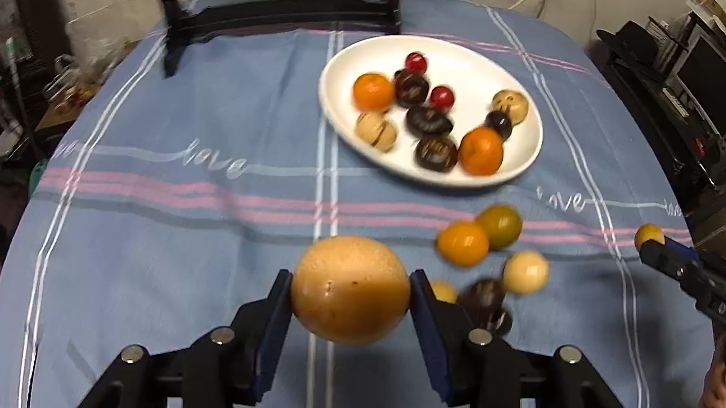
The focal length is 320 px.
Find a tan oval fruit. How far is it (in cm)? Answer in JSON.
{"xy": [350, 289], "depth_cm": 10.4}
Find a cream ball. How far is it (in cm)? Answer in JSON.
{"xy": [526, 272], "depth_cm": 21.8}
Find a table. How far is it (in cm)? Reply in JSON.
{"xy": [156, 199], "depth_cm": 26.1}
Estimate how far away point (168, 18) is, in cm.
35.8
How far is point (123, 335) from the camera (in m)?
0.190
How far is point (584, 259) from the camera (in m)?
0.247
